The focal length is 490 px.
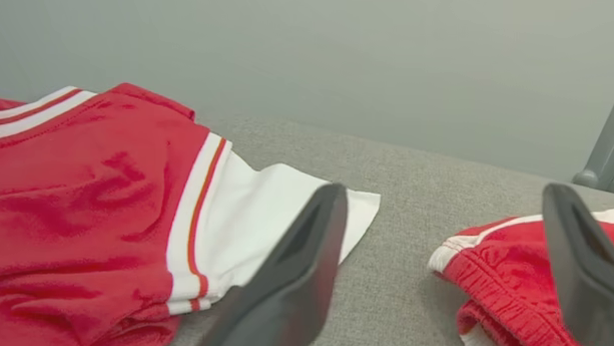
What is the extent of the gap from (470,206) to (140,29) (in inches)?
22.88

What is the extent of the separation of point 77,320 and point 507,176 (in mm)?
341

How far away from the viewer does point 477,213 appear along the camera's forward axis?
0.34m

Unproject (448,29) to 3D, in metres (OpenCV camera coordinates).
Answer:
(0.193, -0.200, 0.653)

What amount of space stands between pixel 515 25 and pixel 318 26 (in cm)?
27.4

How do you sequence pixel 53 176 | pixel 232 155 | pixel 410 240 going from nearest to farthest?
1. pixel 53 176
2. pixel 410 240
3. pixel 232 155

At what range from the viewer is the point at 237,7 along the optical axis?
0.71m

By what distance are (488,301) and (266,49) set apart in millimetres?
583

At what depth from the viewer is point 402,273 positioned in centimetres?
27.8

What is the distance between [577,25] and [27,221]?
64.8 cm

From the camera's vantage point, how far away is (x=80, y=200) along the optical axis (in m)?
0.26

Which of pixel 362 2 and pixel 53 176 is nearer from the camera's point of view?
pixel 53 176

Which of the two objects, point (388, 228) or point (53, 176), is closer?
point (53, 176)

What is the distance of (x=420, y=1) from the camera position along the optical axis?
644 mm

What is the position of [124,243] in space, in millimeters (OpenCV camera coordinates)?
(-83, 33, 255)

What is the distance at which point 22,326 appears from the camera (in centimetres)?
21.4

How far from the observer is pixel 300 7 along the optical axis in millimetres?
687

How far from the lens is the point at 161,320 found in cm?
22.5

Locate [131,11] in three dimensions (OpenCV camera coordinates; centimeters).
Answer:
(-23.5, -22.3, 74.4)

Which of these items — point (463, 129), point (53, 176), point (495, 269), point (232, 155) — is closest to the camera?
point (495, 269)

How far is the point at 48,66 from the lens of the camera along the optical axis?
81.7cm

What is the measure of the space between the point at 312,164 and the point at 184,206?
0.363ft

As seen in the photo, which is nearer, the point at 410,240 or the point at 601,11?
the point at 410,240
